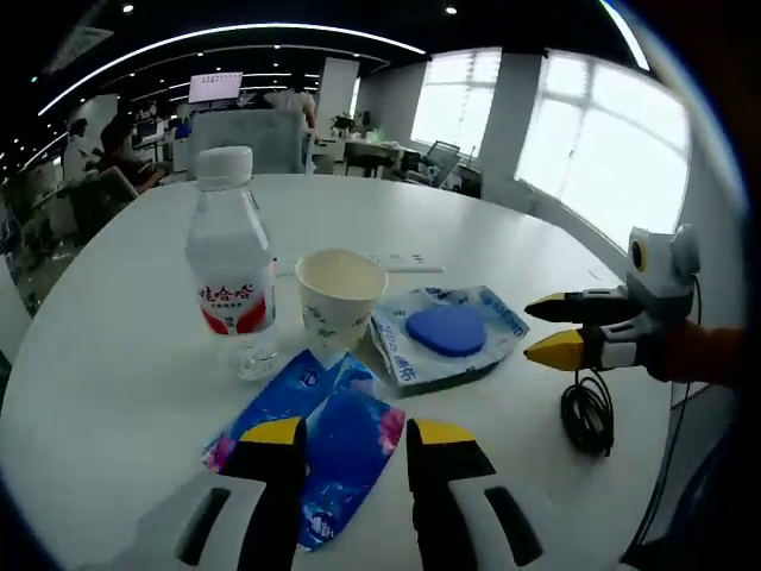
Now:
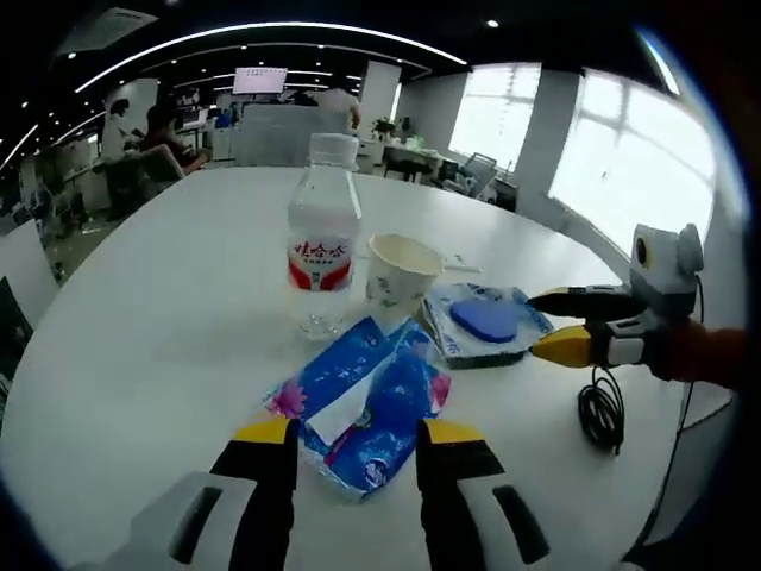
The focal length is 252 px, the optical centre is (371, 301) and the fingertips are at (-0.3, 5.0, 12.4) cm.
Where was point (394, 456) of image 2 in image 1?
[343, 506]
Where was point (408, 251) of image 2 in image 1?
[347, 268]
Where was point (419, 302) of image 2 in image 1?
[363, 327]
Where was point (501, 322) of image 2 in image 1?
[466, 331]
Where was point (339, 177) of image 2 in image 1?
[234, 202]
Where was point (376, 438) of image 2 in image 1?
[321, 490]
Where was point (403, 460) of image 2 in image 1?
[355, 509]
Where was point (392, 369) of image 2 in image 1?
[332, 413]
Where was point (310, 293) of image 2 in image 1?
[229, 337]
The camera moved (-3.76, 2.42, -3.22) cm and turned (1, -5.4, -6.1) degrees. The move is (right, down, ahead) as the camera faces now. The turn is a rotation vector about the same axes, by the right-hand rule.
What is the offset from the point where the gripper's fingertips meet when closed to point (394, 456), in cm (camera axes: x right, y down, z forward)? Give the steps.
Same point in image 1: (343, 506)
Lens distortion: too large to triangulate
Depth ~ 15.3 cm
Right of the camera ~ 1.6 cm
Down from the camera ~ 10.9 cm
Offset = (right, down, depth) - fingertips = (1.6, 10.9, 15.3) - (-0.3, 5.0, 12.4) = (1.9, 5.9, 2.9) cm
Between the fingers? no
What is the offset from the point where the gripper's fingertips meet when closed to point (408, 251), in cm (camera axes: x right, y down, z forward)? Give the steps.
Same point in image 1: (347, 268)
Lens distortion: small
Without the rotation = (347, 268) rotated by (-1, 5.4, 6.1) degrees = (374, 271)
Shift in x = 374 - 408 = -34 px
Pixels from centre = 374 - 371 = 3 px
Depth = (focal length * move right - pixels from centre * move ahead) / shift = (252 * (-3.76) - 3 * (-3.22)) / (-34) = (-947.52 - (-9.66)) / (-34) = -937.86 / (-34) = 27.6 cm
Right of the camera = (x - centre x) * depth / focal length = (408 - 371) * 27.6 / 252 = 4.1 cm
Down from the camera = (y - centre y) * depth / focal length = (251 - 301) * 27.6 / 252 = -5.5 cm
Offset = (right, down, depth) - fingertips = (4.1, -5.5, 27.6) - (-0.3, 5.0, 12.4) = (4.4, -10.5, 15.2) cm
Between the fingers? no
